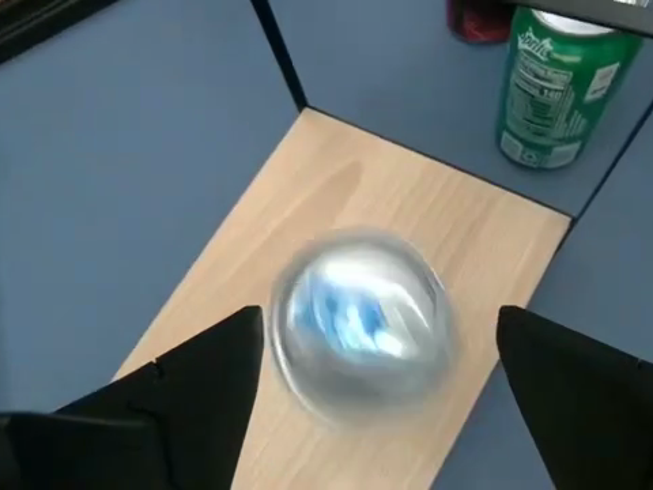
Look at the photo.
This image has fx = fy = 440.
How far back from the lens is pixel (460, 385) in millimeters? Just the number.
235

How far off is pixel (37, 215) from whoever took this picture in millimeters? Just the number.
430

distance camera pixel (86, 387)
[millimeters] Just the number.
349

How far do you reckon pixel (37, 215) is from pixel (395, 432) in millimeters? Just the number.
393

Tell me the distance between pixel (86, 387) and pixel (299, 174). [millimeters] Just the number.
237

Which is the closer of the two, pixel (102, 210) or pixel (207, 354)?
pixel (207, 354)

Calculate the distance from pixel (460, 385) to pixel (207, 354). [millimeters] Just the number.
192

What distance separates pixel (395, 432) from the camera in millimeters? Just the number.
234

